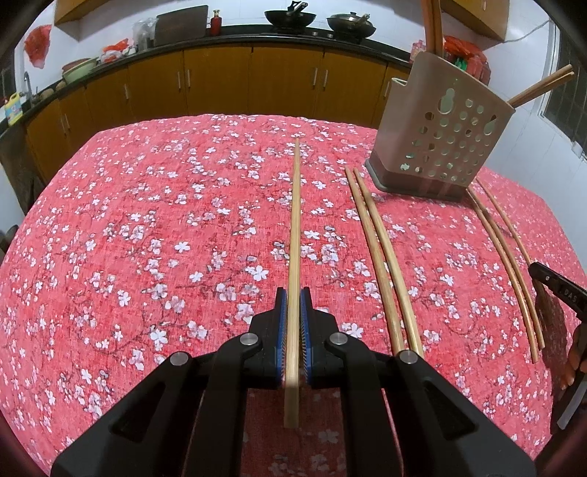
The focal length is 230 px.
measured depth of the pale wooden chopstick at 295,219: 0.165 meters
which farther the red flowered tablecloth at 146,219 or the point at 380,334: the red flowered tablecloth at 146,219
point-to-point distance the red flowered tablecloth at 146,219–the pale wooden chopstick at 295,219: 0.120 meters
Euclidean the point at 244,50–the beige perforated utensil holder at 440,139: 1.189 meters
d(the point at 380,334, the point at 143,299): 0.147 meters
